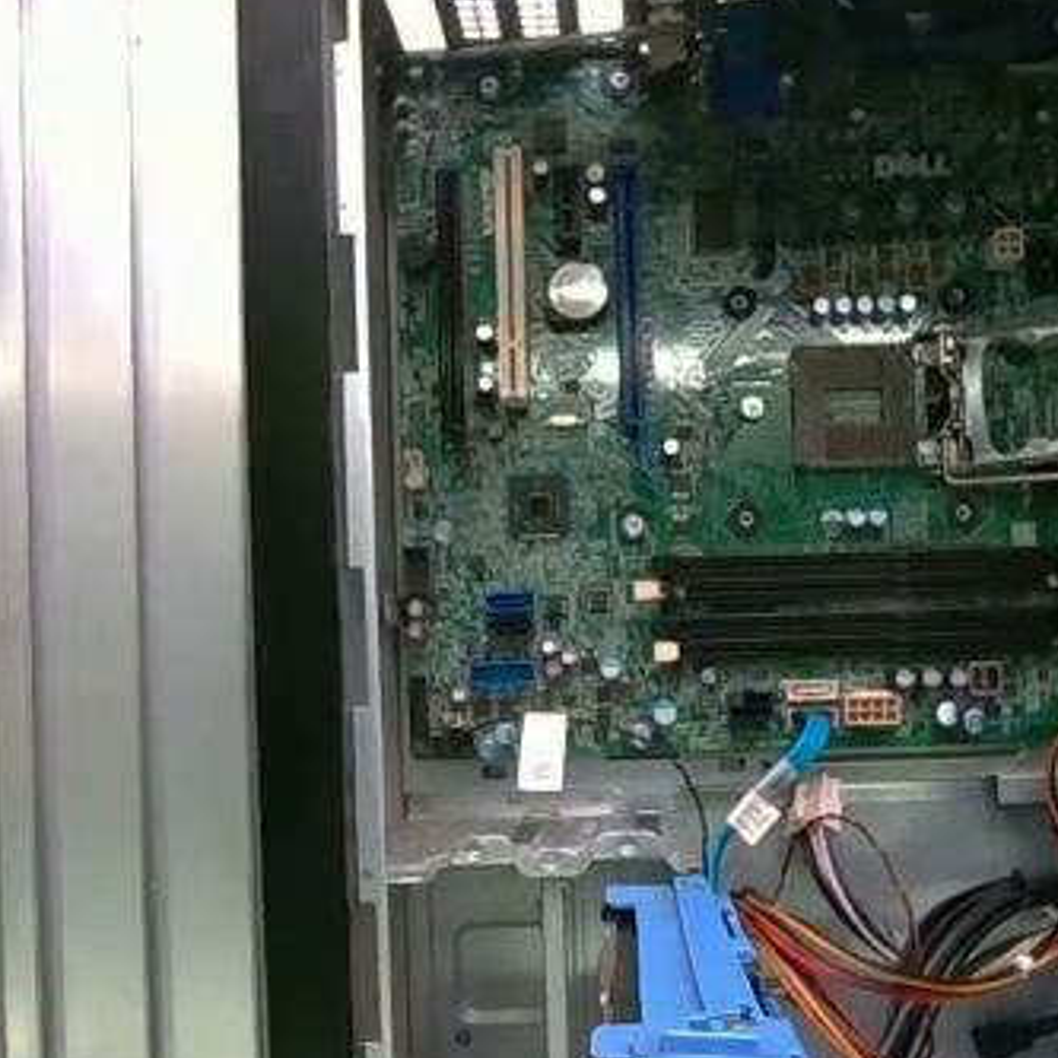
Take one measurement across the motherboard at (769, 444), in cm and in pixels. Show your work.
Physical span ≈ 22.4 cm
Endpoints: (764, 96), (775, 744)
Span in the image = √((775 - 764)² + (744 - 96)²) = 648 px
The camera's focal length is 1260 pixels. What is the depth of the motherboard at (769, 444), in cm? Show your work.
Depth = focal length · physical span / span in the image = 1260 · 22.4 / 648 = 43.6 cm
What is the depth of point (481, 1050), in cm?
45.1
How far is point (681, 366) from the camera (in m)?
0.437
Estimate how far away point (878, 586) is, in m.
0.431
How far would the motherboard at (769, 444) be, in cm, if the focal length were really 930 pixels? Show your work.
Depth = focal length · physical span / span in the image = 930 · 22.4 / 648 = 32.1 cm
